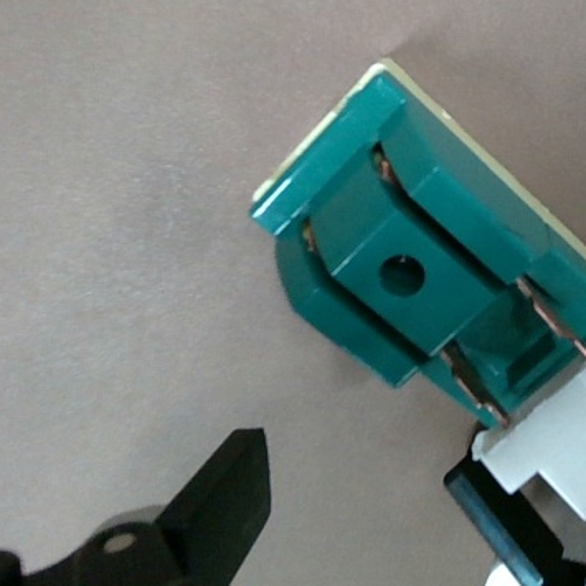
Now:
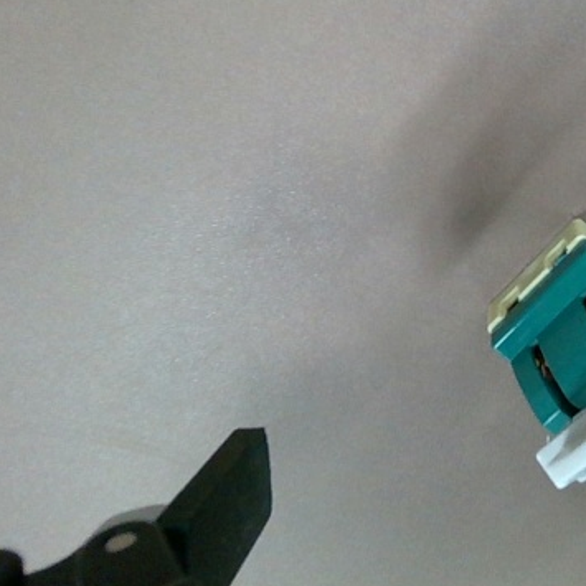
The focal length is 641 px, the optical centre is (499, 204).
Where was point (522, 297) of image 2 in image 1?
[300, 151]
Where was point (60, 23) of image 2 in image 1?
out of view
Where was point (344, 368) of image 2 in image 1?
[71, 269]
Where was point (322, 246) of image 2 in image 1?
[30, 88]
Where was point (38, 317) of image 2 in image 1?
out of view
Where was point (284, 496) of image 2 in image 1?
out of view
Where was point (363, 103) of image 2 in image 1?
out of view
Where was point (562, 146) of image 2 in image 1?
out of view
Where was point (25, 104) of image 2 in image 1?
out of view
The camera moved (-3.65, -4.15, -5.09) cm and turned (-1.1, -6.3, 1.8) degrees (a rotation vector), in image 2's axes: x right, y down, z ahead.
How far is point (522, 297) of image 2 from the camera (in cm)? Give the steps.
Match in image 1: (300, 151)
Lens distortion: small
Without the rotation = (300, 151) rotated by (1.1, 6.3, -1.8) degrees = (373, 145)
Shift in y = 145 - 297 = -152 px
Pixels from centre = 145 - 204 = -59 px
Depth = (focal length * move down - pixels from centre * move ahead) / shift = (641 * (-4.15) - (-59) * (-5.09)) / (-152) = (-2660.15 - 300.31) / (-152) = -2960.46 / (-152) = 19.5 cm
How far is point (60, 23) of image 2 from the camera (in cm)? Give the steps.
Match in image 1: out of view, so can't triangulate
Estimated depth ≈ 19.2 cm
